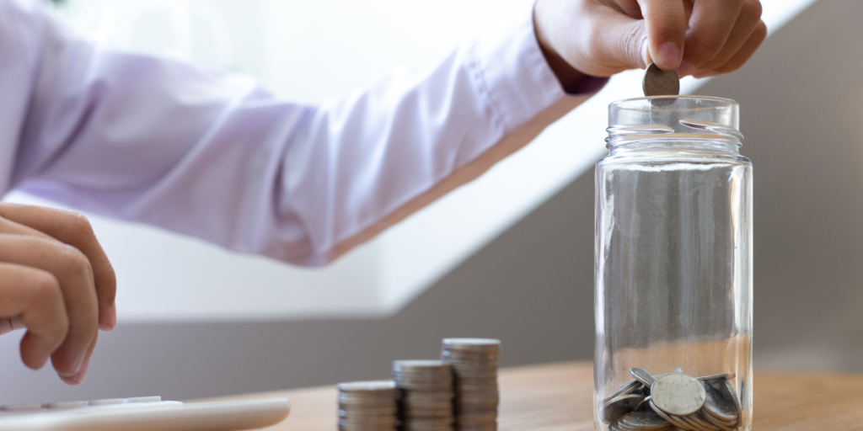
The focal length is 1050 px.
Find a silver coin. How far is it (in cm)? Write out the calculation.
Pixel: (367, 386)
Edges: (337, 387), (394, 385)
Size in pixels = √((394 − 337)² + (387 − 385)²) = 57 px
Physical size ≈ 2.5 cm
Distance from the camera = focal length × physical size / size in pixels = 1050 × 2.5 / 57 = 46.1 cm
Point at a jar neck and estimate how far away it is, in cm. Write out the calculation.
Pixel: (675, 140)
Edges: (606, 140), (742, 138)
Size in pixels = √((742 − 606)² + (140 − 138)²) = 136 px
Physical size ≈ 5.8 cm
Distance from the camera = focal length × physical size / size in pixels = 1050 × 5.8 / 136 = 44.8 cm
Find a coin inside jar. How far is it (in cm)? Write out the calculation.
Pixel: (678, 394)
Edges: (651, 391), (706, 397)
Size in pixels = √((706 − 651)² + (397 − 391)²) = 55 px
Physical size ≈ 2.3 cm
Distance from the camera = focal length × physical size / size in pixels = 1050 × 2.3 / 55 = 43.9 cm
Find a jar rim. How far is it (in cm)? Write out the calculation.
Pixel: (675, 121)
Edges: (609, 121), (737, 121)
Size in pixels = 737 − 609 = 128 px
Physical size ≈ 5.4 cm
Distance from the camera = focal length × physical size / size in pixels = 1050 × 5.4 / 128 = 44.3 cm
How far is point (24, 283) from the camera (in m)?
0.398
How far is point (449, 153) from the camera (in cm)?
64.0
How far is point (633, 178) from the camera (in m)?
0.459
